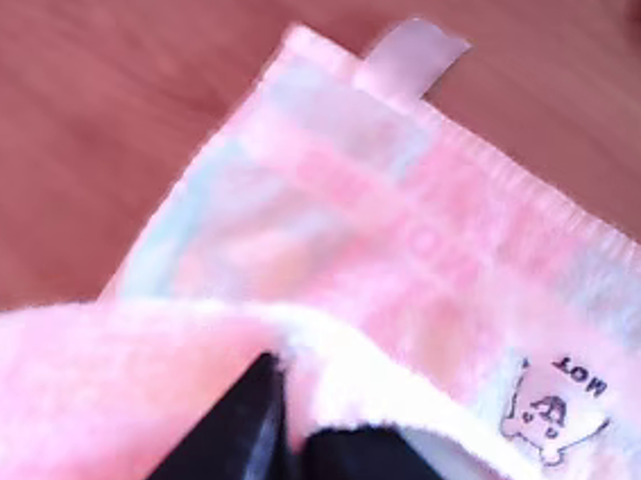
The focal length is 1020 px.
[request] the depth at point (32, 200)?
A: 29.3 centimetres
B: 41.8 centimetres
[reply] B
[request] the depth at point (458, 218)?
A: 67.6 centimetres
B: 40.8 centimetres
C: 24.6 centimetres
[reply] B
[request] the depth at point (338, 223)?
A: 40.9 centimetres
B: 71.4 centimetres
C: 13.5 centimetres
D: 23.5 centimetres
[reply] A
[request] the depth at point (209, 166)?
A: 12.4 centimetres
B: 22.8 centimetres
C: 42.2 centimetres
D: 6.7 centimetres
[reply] C
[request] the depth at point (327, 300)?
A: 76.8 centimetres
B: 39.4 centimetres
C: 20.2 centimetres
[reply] B
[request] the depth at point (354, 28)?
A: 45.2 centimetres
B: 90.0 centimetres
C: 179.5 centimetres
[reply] A
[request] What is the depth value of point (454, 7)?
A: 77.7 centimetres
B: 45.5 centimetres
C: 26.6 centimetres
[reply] B
